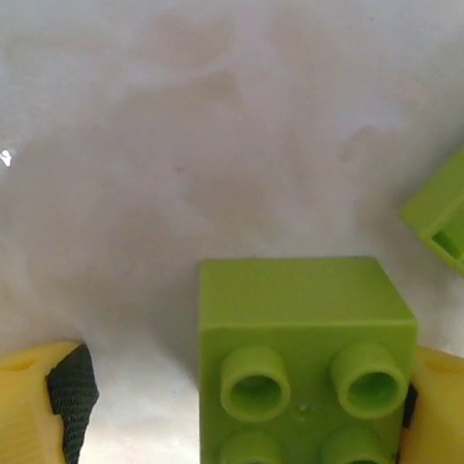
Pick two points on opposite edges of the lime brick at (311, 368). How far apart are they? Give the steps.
Physical size ≈ 3.2 cm
Opposite edges: (199, 368), (412, 368)
Size in the image = 412 - 199 = 213 px
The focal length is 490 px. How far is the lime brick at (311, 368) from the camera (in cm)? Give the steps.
Distance = focal length · physical size / size in the image = 490 · 3.2 / 213 = 7.4 cm
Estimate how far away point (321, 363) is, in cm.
7.1
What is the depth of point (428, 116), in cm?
7.8
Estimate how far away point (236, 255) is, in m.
0.085
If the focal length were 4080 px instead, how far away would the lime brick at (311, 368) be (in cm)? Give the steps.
Distance = focal length · physical size / size in the image = 4080 · 3.2 / 213 = 61.3 cm
